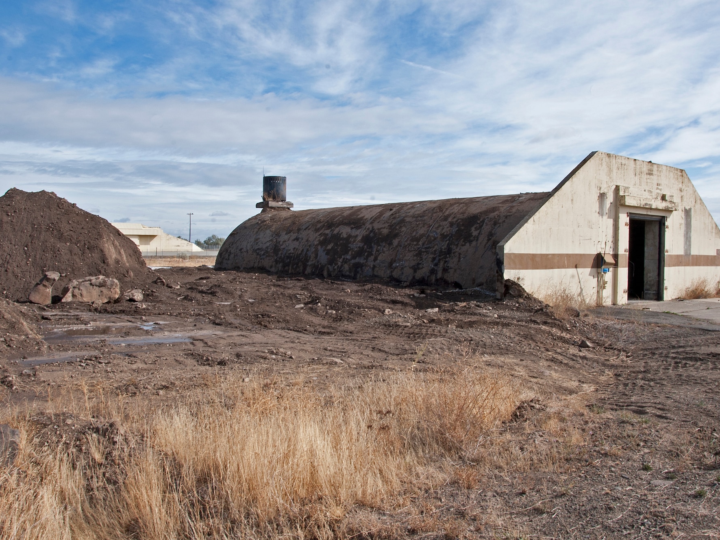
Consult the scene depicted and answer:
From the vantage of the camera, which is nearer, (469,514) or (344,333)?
(469,514)

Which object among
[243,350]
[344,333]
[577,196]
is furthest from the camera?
[577,196]

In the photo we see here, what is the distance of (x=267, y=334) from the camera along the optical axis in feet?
32.3

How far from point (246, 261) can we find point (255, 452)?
20.0 meters

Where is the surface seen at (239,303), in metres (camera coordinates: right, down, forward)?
(-2.77, 0.76, 13.17)

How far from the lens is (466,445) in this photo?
4.58m

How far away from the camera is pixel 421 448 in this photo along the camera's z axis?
4.55 meters

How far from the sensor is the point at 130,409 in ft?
17.1

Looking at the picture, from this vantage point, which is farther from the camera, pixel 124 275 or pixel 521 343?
pixel 124 275

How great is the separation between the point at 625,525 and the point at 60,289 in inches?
538

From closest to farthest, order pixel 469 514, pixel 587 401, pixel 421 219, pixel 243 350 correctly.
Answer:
pixel 469 514 → pixel 587 401 → pixel 243 350 → pixel 421 219

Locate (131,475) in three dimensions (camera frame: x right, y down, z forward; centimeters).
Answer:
(-144, 130, 364)

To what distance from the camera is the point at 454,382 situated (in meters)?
5.82

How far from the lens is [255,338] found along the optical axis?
9.49 metres

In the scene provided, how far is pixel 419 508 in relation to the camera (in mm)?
3539

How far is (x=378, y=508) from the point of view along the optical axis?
3569mm

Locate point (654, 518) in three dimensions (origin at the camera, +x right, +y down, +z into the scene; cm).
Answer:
(170, 143, 328)

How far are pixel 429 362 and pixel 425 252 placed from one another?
8644 mm

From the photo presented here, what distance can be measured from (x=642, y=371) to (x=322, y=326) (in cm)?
537

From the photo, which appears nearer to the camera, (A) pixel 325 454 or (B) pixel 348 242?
(A) pixel 325 454

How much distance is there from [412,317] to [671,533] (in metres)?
8.07

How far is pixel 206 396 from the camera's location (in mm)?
5697

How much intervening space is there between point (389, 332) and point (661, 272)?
405 inches
